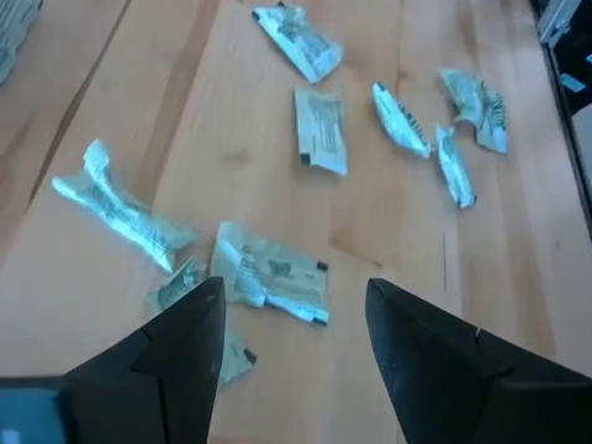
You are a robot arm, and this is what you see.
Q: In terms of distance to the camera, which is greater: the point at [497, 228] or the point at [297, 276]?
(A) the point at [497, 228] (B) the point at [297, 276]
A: A
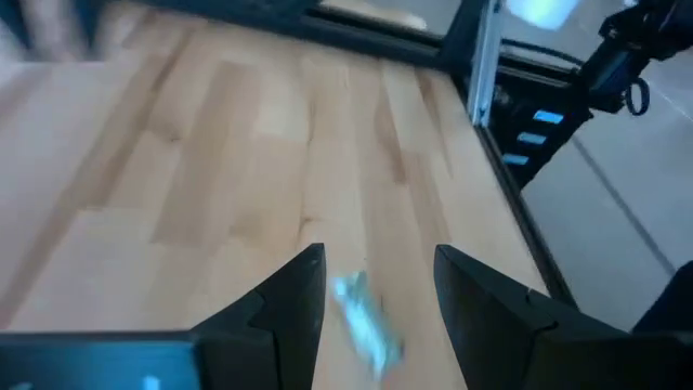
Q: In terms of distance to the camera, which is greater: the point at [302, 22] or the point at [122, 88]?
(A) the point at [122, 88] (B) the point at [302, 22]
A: B
